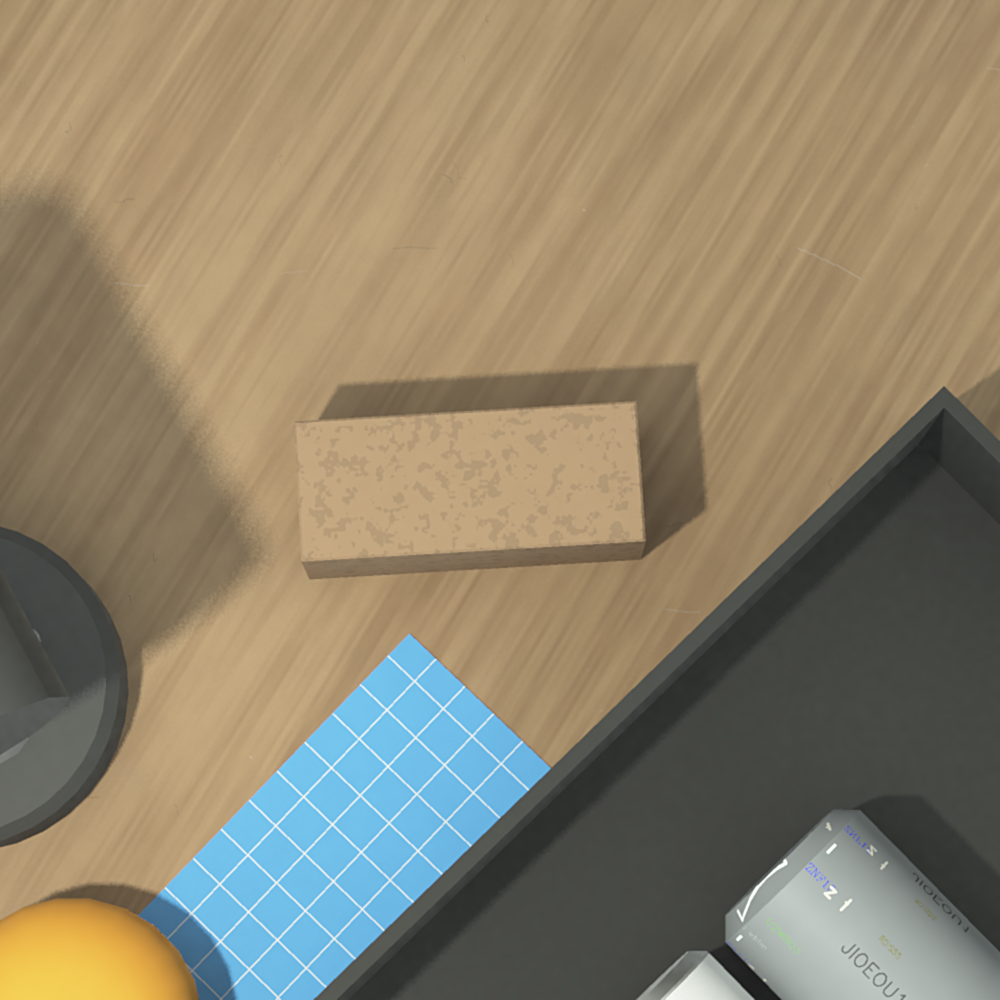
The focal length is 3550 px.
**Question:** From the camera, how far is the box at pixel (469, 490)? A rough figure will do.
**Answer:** 116 centimetres.

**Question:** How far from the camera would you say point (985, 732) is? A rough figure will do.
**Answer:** 119 centimetres.

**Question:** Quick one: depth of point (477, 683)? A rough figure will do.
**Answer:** 120 centimetres.

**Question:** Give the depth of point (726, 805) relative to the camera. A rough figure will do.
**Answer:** 119 centimetres.

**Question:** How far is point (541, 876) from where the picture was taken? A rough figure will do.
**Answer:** 118 centimetres.

